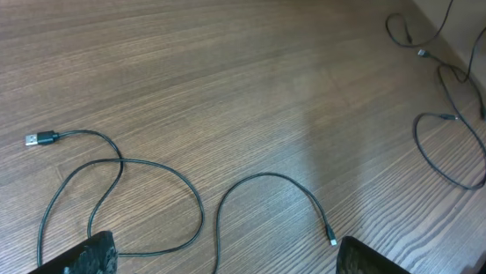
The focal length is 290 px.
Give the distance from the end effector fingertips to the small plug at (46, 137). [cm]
31.6 cm
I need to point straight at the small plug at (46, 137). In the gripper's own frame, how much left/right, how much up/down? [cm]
left by 21.3 cm; down by 6.2 cm
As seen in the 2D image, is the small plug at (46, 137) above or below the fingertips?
above
